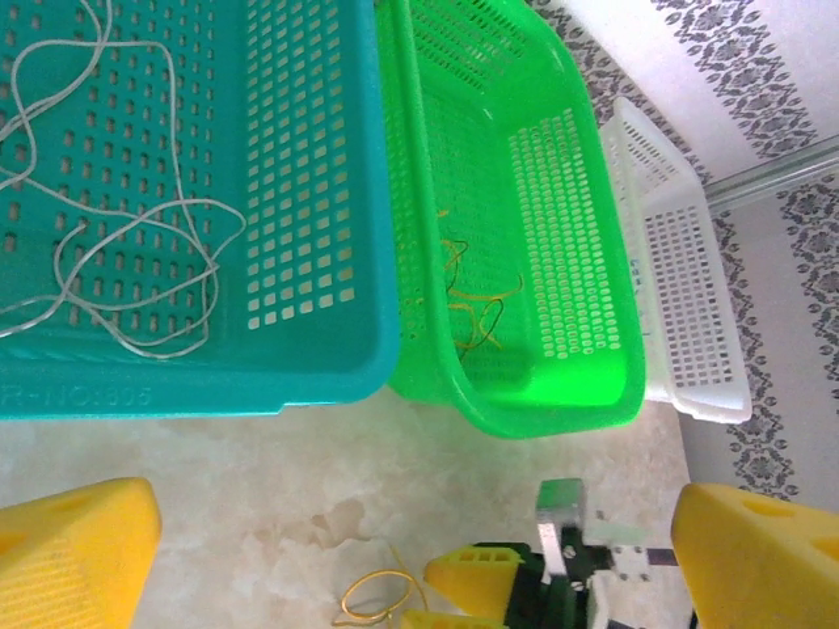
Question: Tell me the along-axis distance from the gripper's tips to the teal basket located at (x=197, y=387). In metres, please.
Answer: Estimated 0.074 metres.

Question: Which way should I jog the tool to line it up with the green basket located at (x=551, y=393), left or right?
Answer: Should be right.

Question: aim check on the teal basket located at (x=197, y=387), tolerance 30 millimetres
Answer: No.

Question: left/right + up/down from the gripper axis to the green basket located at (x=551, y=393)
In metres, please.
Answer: Shift 0.126 metres right and 0.199 metres down.

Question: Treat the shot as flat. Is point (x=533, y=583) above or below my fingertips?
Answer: Point (x=533, y=583) appears below the fingertips in the shot.

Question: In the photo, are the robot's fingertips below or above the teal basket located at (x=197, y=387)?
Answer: In the photo, the robot's fingertips are below the teal basket located at (x=197, y=387).

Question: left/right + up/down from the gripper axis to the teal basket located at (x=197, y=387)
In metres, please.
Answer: Go 0.073 metres left and 0.024 metres down.

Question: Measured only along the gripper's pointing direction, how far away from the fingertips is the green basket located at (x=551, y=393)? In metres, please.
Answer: 0.329 metres.

